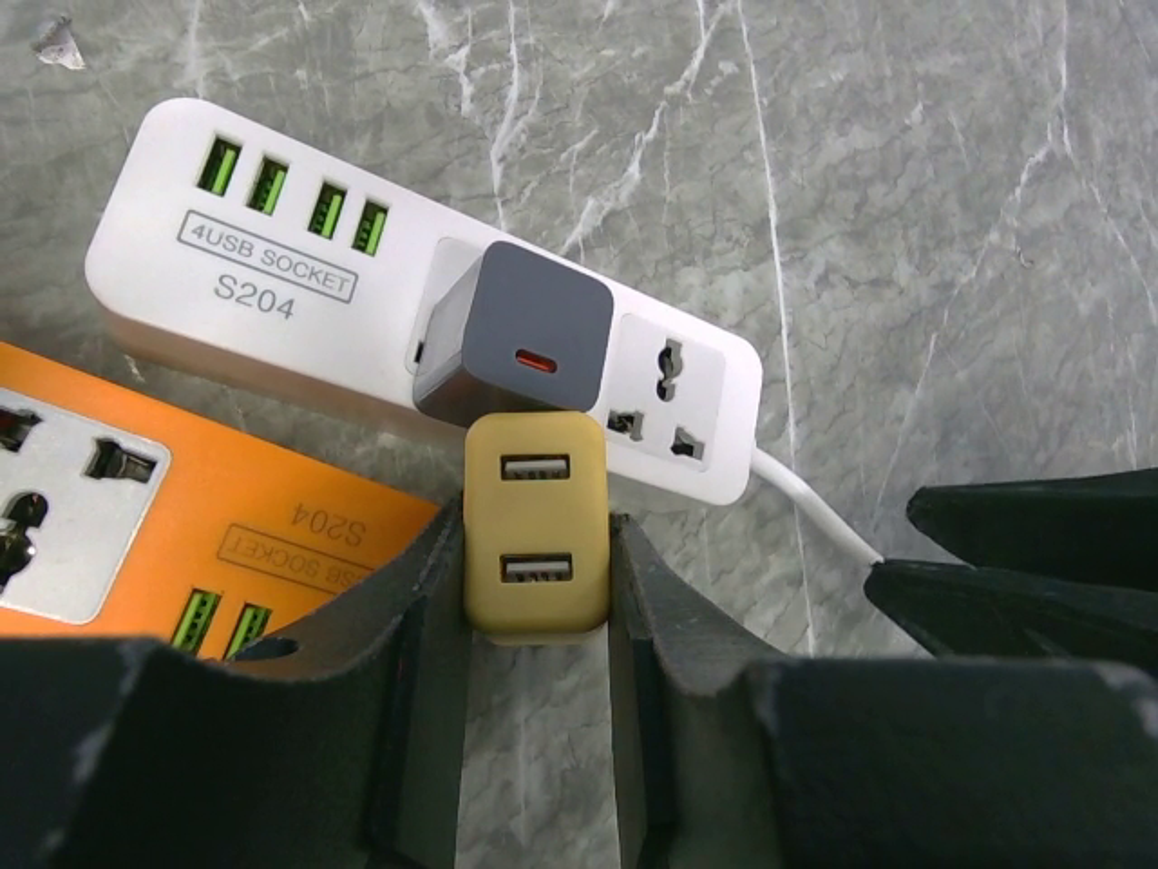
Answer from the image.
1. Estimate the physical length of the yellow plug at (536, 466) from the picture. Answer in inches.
around 1.6 in
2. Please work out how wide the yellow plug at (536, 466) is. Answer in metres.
around 0.025 m
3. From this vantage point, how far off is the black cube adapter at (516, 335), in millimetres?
around 129 mm
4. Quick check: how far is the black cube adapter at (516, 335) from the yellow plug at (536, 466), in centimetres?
around 2.4 cm
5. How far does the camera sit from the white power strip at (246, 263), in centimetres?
around 14.2 cm
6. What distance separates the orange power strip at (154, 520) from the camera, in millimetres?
around 128 mm
